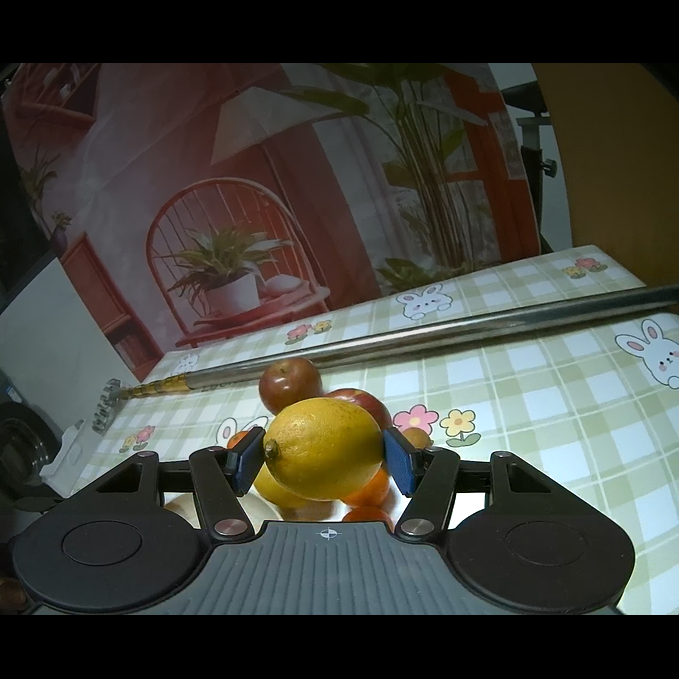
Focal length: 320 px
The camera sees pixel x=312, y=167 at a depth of 544 mm.
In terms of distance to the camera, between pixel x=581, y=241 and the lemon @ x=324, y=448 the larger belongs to pixel x=581, y=241.
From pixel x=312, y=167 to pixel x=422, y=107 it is 251 mm.
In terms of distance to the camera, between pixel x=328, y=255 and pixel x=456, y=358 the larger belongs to pixel x=328, y=255.
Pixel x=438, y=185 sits 529 mm from the camera.
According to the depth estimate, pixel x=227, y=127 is 494 mm from the camera.
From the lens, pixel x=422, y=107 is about 435 mm away.
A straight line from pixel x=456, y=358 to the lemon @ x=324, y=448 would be 235 mm long.
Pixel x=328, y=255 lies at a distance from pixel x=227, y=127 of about 363 mm.
